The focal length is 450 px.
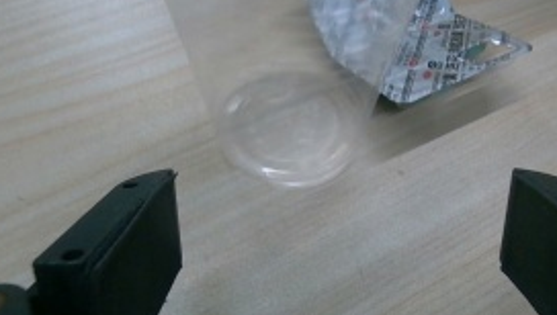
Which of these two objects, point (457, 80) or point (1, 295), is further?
point (457, 80)

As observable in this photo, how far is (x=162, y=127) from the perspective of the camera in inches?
6.02

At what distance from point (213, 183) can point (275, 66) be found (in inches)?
2.09

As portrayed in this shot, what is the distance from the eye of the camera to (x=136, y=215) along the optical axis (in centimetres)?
8.0

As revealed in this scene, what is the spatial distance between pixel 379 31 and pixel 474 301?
106mm

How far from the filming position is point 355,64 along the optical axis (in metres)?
0.17

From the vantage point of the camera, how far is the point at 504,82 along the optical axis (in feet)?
0.53

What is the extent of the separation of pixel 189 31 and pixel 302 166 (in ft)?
0.24

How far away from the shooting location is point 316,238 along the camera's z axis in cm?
13.1

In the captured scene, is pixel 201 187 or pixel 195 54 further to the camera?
pixel 195 54

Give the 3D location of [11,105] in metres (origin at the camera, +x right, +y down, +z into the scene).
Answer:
(-0.091, -0.018, 0.158)

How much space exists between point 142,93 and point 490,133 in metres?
0.12

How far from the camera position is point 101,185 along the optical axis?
0.14 meters

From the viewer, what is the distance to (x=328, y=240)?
131 mm

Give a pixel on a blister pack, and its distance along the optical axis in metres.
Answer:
(418, 21), 0.176 metres

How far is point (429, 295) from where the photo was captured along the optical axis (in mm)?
122

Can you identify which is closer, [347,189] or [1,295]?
[1,295]

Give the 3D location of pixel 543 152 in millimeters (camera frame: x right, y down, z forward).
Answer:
(91, -2, 146)
